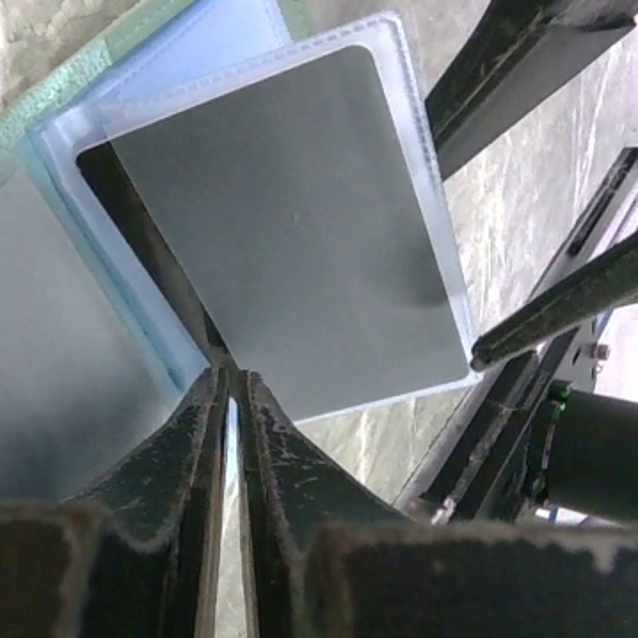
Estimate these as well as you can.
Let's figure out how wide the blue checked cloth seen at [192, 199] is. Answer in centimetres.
blue checked cloth not visible

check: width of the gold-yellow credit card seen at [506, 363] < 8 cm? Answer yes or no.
gold-yellow credit card not found

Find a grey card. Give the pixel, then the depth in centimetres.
[285, 226], 12.9 cm

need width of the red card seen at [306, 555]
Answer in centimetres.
red card not found

